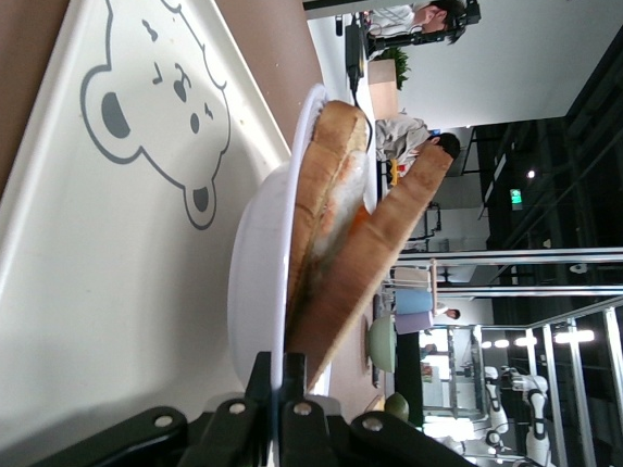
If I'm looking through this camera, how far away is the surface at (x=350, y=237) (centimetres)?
About 17.2 centimetres from the camera.
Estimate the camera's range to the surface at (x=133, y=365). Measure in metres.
Approximately 0.161 metres.
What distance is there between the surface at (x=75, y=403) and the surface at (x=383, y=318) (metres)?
Estimated: 0.905 metres.
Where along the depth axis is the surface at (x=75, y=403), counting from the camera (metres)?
Somewhere near 0.133 metres.
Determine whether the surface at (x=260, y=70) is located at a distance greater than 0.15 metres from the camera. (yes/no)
Yes
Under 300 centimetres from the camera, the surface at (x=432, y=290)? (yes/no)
Yes
